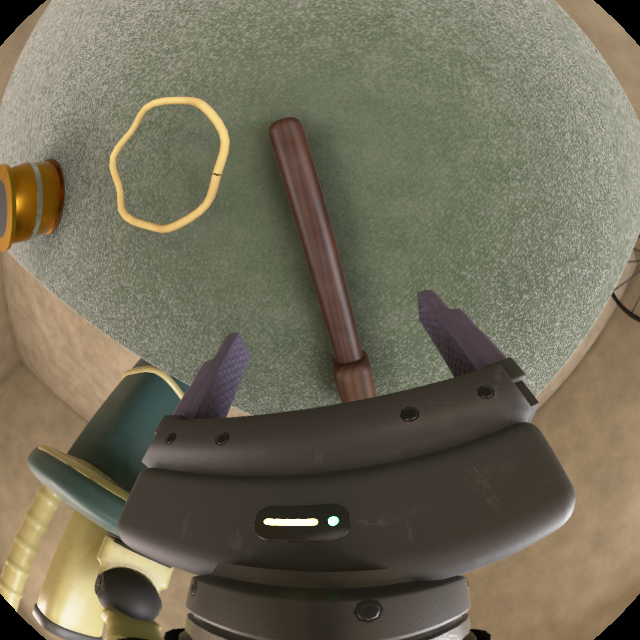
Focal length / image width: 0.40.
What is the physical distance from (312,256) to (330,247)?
2.0 centimetres

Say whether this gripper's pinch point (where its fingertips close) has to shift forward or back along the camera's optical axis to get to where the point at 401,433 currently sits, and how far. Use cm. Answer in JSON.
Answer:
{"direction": "back", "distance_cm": 10.1}

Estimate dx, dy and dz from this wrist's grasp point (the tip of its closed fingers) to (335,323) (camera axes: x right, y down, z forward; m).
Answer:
(0.012, 0.000, 0.122)

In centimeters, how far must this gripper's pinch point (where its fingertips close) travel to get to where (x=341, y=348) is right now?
14.1

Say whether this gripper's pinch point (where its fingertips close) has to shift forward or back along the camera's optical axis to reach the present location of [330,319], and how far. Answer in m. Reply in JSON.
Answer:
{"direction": "forward", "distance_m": 0.121}

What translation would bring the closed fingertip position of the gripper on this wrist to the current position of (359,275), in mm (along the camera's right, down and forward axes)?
(40, -55, 131)

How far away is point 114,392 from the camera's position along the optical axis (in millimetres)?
484

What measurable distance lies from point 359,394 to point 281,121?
312 millimetres

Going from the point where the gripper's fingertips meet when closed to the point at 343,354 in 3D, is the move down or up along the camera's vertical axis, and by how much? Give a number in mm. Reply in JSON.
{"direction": "down", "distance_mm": 36}

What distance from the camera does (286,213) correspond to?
0.253 meters

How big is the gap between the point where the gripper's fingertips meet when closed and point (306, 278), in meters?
0.145

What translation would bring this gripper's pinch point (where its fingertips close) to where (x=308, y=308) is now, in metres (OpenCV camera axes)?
(-0.019, -0.018, 0.152)

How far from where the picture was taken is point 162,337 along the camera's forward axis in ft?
1.084

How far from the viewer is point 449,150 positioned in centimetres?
21.0

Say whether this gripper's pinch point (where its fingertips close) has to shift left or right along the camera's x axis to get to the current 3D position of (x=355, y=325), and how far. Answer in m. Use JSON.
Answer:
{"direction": "right", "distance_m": 0.035}

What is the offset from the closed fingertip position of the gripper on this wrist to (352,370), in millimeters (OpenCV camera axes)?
(33, 55, 138)

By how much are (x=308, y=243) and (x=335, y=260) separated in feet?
0.103

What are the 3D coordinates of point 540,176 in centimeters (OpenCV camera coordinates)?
(29.1, -18.9, 20.5)

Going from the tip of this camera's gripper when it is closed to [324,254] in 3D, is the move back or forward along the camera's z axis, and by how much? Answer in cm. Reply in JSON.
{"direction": "forward", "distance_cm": 8.7}

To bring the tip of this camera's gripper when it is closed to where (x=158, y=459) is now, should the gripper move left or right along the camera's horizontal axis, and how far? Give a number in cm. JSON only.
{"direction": "left", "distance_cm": 5.4}
